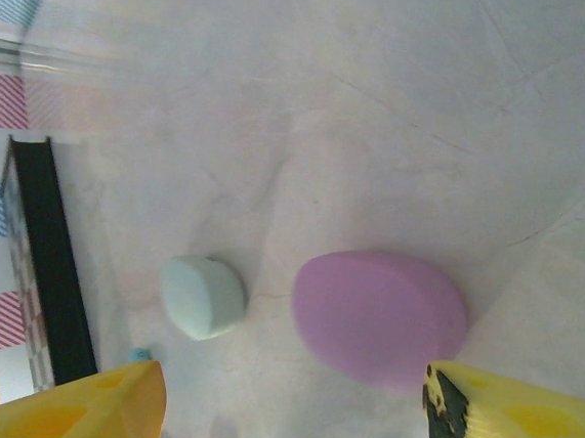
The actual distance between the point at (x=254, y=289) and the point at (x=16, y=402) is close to 14.5 cm.
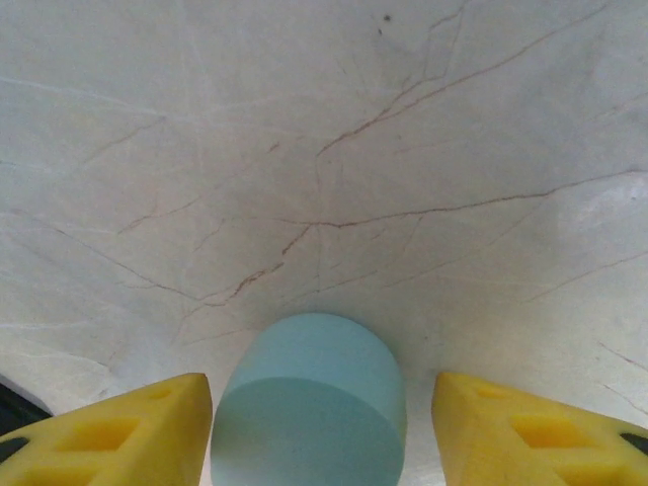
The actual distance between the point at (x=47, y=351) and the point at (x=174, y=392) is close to 7.2 cm.
